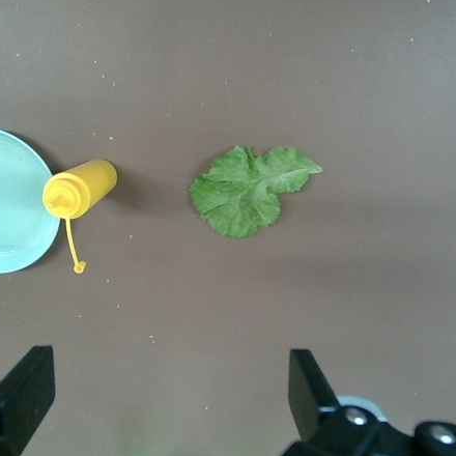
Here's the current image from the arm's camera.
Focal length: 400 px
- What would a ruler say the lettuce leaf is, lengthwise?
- ~14.4 centimeters
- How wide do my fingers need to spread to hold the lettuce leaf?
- ~10.2 centimeters
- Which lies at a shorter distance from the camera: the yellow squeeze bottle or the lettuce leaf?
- The yellow squeeze bottle
